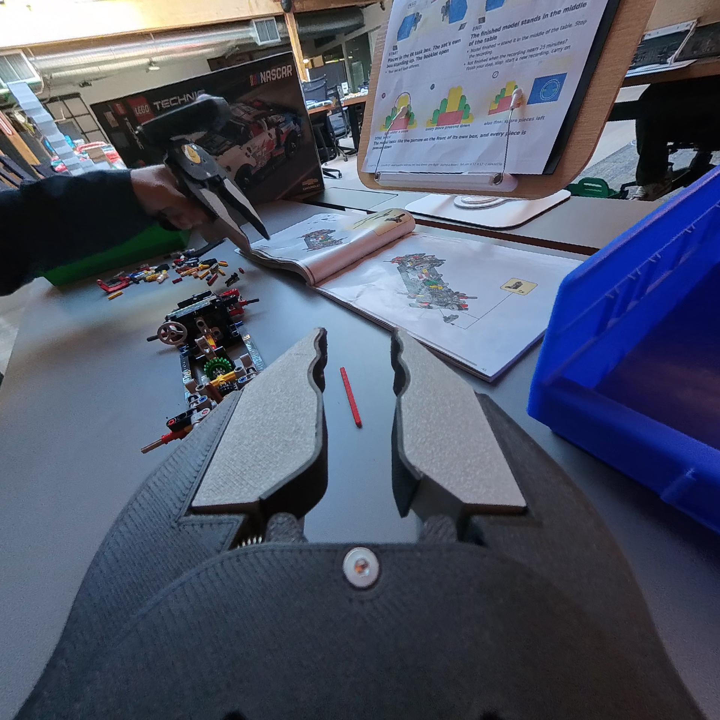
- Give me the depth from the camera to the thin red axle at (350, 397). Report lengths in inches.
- 9.2 in.
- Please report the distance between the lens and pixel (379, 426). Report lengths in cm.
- 21.6 cm.
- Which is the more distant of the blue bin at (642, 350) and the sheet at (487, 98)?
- The sheet.
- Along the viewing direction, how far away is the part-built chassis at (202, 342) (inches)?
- 10.1 in.
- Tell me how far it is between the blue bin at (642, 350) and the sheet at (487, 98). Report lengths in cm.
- 33.7 cm.
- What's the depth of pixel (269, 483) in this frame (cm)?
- 6.7 cm.
